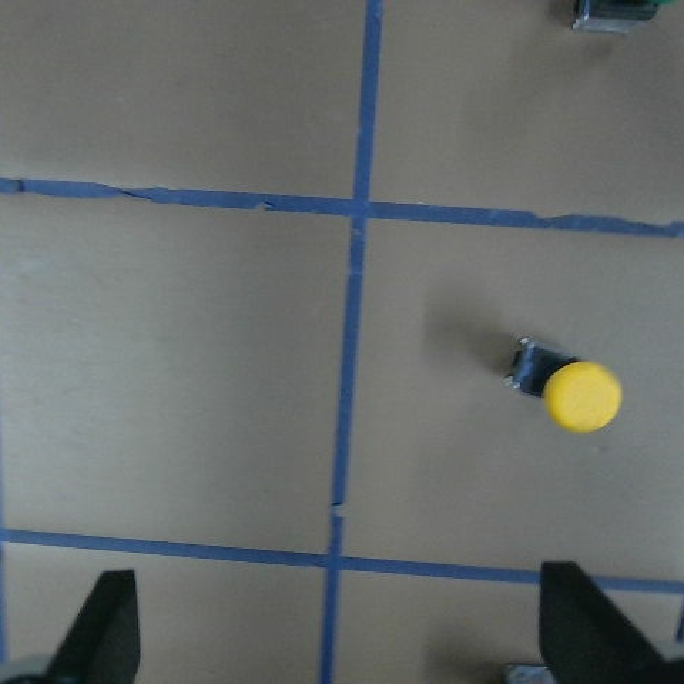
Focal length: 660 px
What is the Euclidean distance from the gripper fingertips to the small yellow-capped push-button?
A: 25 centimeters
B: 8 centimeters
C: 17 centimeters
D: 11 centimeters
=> A
